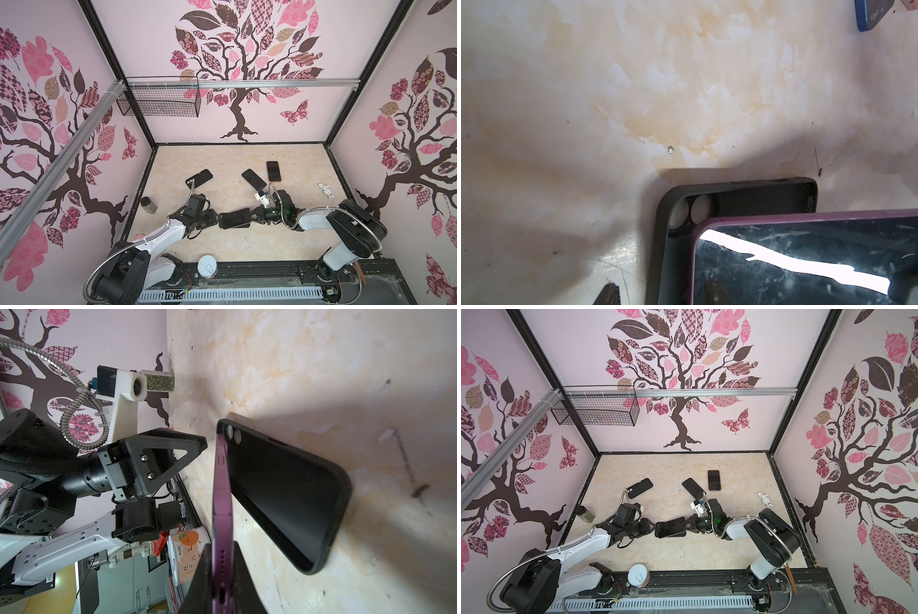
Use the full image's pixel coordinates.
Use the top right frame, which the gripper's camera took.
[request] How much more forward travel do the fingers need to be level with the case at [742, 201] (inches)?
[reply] 2.4 inches forward.
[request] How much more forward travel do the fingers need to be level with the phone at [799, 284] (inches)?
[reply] 0.9 inches forward.
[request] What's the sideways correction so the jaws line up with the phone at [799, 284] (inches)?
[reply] Around 2.8 inches right.
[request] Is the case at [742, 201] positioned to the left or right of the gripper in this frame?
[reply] Easy: right.
